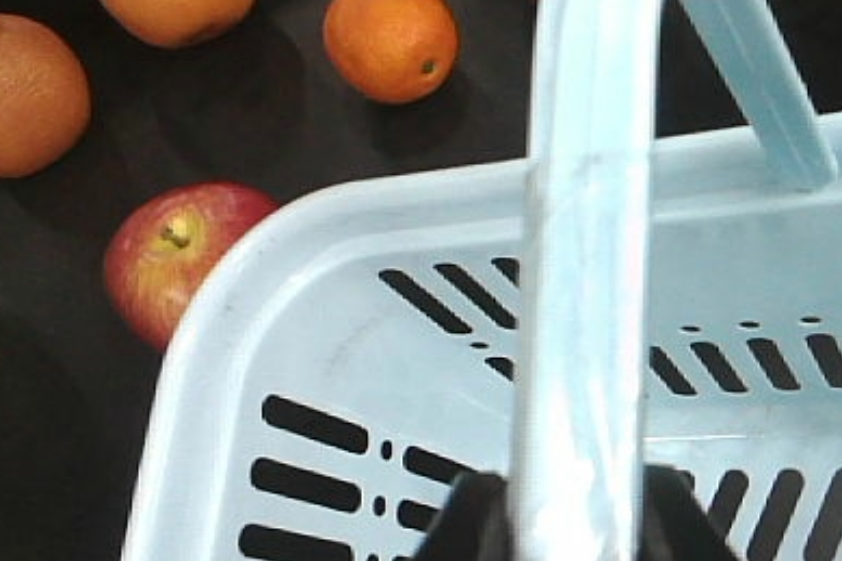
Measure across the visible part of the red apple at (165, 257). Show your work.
Actual size: about 7.9 cm
Endpoints: (121, 313), (226, 181)
Size in the image = sqrt((226 - 121)^2 + (313 - 181)^2) = 169 px
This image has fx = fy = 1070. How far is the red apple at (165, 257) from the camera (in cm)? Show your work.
Distance = focal length * actual size / size in the image = 1070 * 7.9 / 169 = 50.0 cm
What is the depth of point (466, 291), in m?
0.300
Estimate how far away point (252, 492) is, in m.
0.264
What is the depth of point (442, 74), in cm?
60.3
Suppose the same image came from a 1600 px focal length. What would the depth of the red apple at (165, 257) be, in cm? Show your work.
Distance = focal length * actual size / size in the image = 1600 * 7.9 / 169 = 74.8 cm
